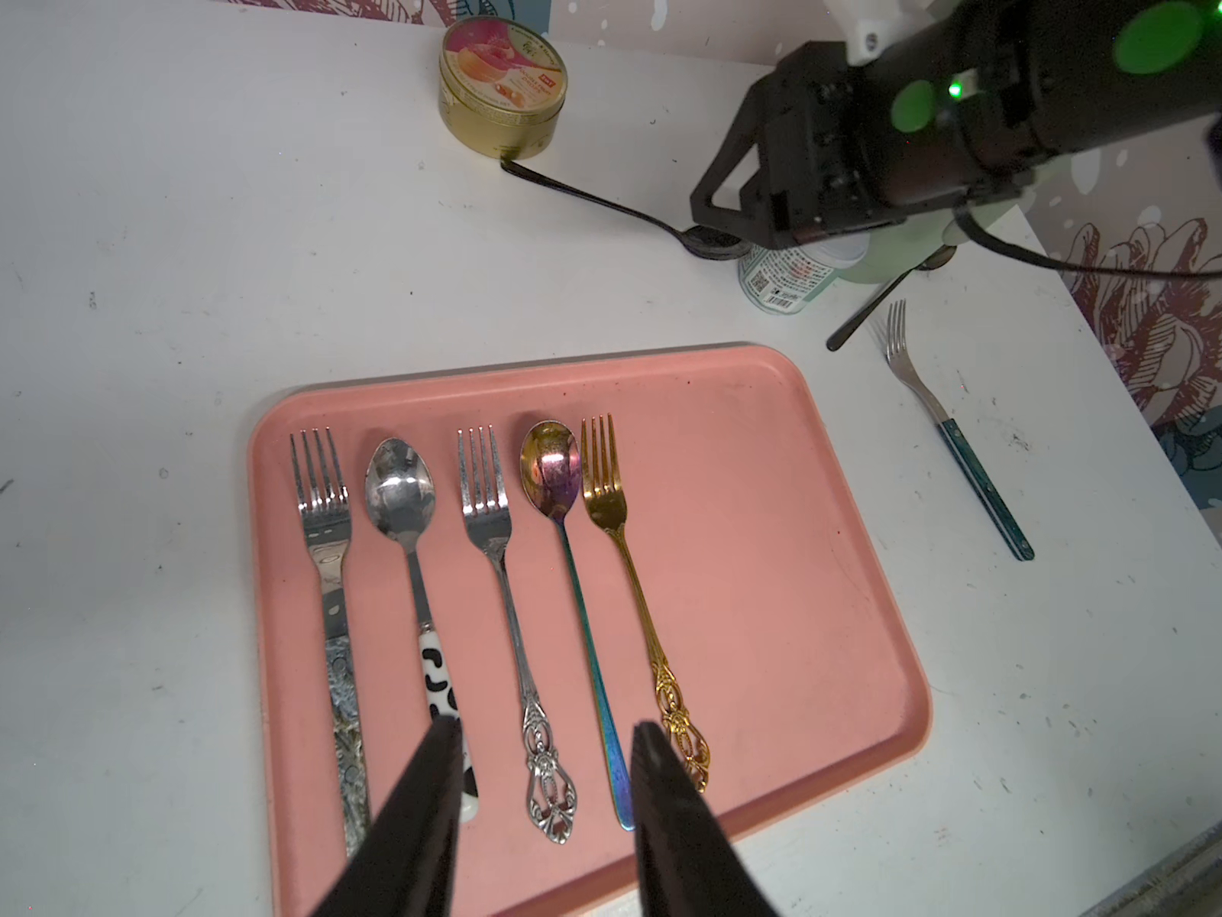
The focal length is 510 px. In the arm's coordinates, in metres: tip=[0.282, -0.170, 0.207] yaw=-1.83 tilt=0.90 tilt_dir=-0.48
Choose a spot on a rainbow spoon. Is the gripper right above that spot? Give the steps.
Rainbow spoon: pixel (551, 467)
Where the gripper would land: (454, 701)
Gap right in the picture ≈ 0.047 m
Gap up in the picture ≈ 0.119 m
Picture right, in the arm's axes = (cos(yaw), sin(yaw)) = (cos(-1.83), sin(-1.83)) = (-0.256, -0.967)
Picture up, in the arm's axes = (-sin(yaw), cos(yaw)) = (0.967, -0.256)
Move = gap right × picture right + gap up × picture up = 0.047 × (-0.256, -0.967) + 0.119 × (0.967, -0.256) = (0.103, -0.076) m
Target = tip + move = (0.282, -0.170) + (0.103, -0.076) = (0.385, -0.246) m
Distance to move = √(0.103² + (-0.076)²) = 0.128 m
Lined up (within 0.02 m)? 0.128 ≥ 0.02, so no
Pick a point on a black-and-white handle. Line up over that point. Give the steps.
Black-and-white handle: pixel (439, 682)
Where the gripper would land: (454, 701)
Gap right in the picture ≈ -0.009 m
Gap up in the picture ≈ 0.009 m
Picture right, in the arm's axes = (cos(yaw), sin(yaw)) = (cos(-1.83), sin(-1.83)) = (-0.256, -0.967)
Picture up, in the arm's axes = (-sin(yaw), cos(yaw)) = (0.967, -0.256)
Move = gap right × picture right + gap up × picture up = -0.009 × (-0.256, -0.967) + 0.009 × (0.967, -0.256) = (0.011, 0.006) m
Target = tip + move = (0.282, -0.170) + (0.011, 0.006) = (0.293, -0.164) m
Distance to move = √(0.011² + 0.006²) = 0.013 m
Lined up already (within 0.02 m)? 0.013 < 0.02, so yes
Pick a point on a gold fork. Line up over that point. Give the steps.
Gold fork: pixel (606, 493)
Where the gripper would land: (454, 701)
Gap right in the picture ≈ 0.088 m
Gap up in the picture ≈ 0.113 m
Picture right, in the arm's axes = (cos(yaw), sin(yaw)) = (cos(-1.83), sin(-1.83)) = (-0.256, -0.967)
Picture up, in the arm's axes = (-sin(yaw), cos(yaw)) = (0.967, -0.256)
Move = gap right × picture right + gap up × picture up = 0.088 × (-0.256, -0.967) + 0.113 × (0.967, -0.256) = (0.087, -0.114) m
Target = tip + move = (0.282, -0.170) + (0.087, -0.114) = (0.369, -0.284) m
Distance to move = √(0.087² + (-0.114)²) = 0.143 m
Lined up already (within 0.02 m)? 0.143 ≥ 0.02, so no
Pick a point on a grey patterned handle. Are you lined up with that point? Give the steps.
Grey patterned handle: pixel (324, 522)
Where the gripper would land: (454, 701)
Gap right in the picture ≈ -0.076 m
Gap up in the picture ≈ 0.084 m
Picture right, in the arm's axes = (cos(yaw), sin(yaw)) = (cos(-1.83), sin(-1.83)) = (-0.256, -0.967)
Picture up, in the arm's axes = (-sin(yaw), cos(yaw)) = (0.967, -0.256)
Move = gap right × picture right + gap up × picture up = -0.076 × (-0.256, -0.967) + 0.084 × (0.967, -0.256) = (0.101, 0.052) m
Target = tip + move = (0.282, -0.170) + (0.101, 0.052) = (0.383, -0.118) m
Distance to move = √(0.101² + 0.052²) = 0.114 m
Lined up (within 0.02 m)? 0.114 ≥ 0.02, so no
